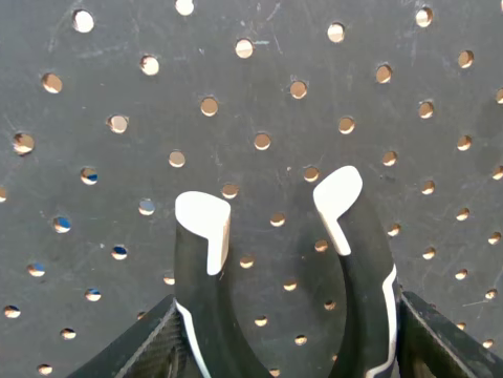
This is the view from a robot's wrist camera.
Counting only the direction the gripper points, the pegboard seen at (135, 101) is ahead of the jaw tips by 2.1 cm.
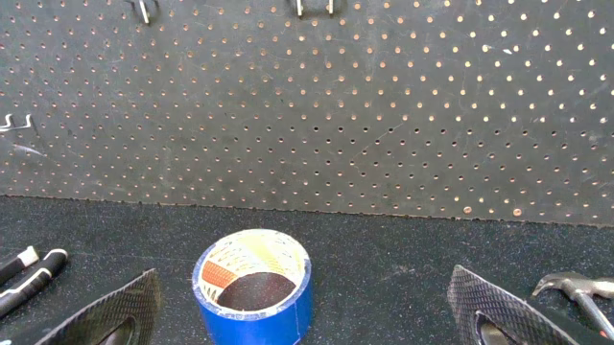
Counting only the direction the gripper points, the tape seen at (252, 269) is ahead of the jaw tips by 14.4 cm.
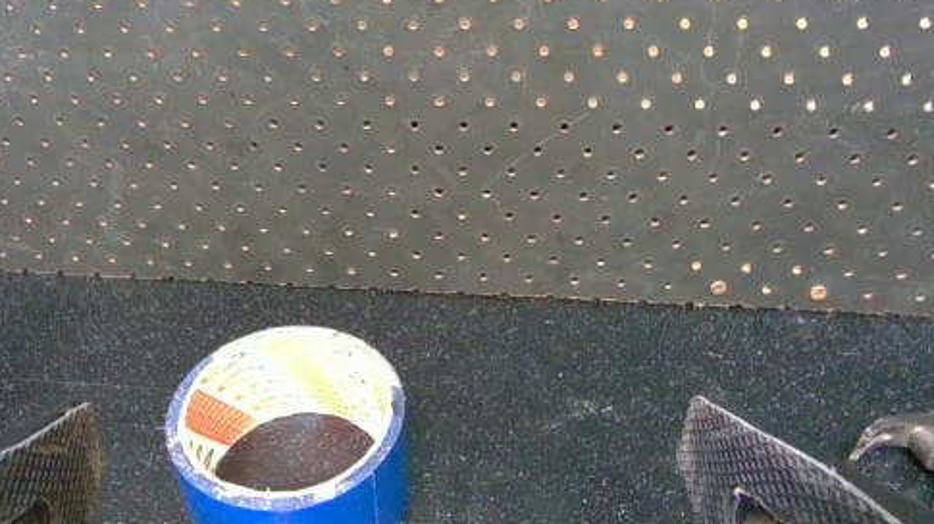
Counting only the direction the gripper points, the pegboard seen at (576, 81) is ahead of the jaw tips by 23.1 cm.
